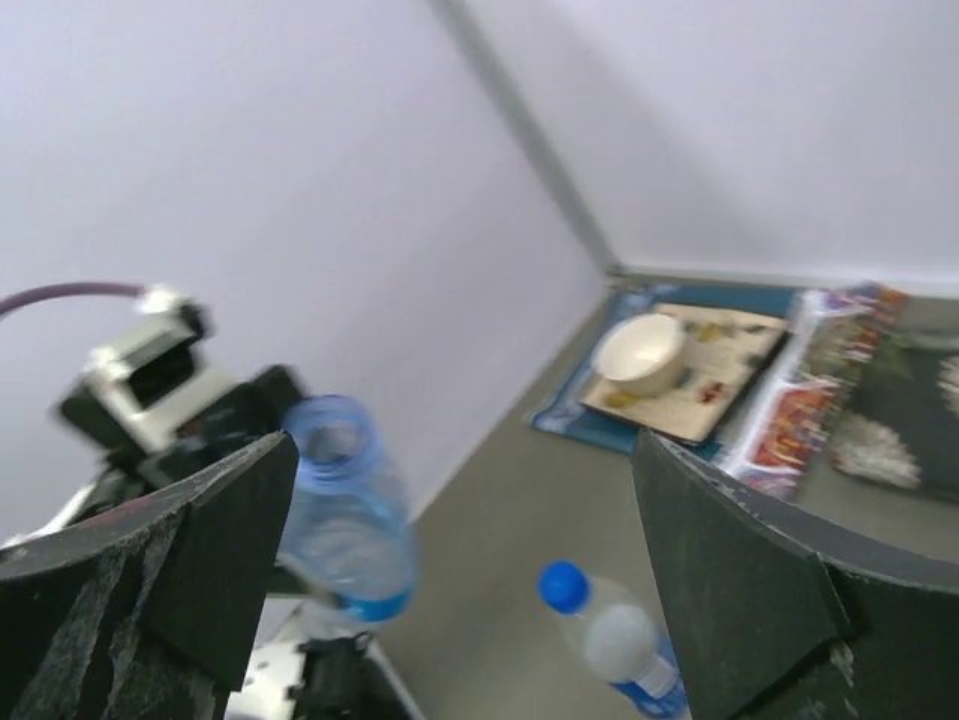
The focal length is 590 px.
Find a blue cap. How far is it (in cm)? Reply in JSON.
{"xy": [564, 585], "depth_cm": 37.8}
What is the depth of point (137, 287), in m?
0.710
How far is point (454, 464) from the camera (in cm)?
94.8
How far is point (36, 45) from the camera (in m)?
0.631
